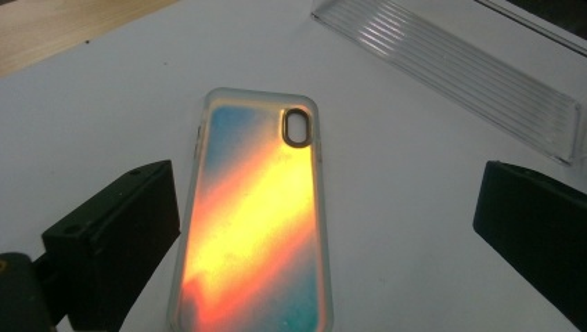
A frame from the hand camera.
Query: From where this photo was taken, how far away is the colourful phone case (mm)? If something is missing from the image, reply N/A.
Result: 168
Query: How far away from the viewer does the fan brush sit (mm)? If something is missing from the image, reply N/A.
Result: N/A
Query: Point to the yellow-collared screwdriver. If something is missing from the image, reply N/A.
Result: N/A
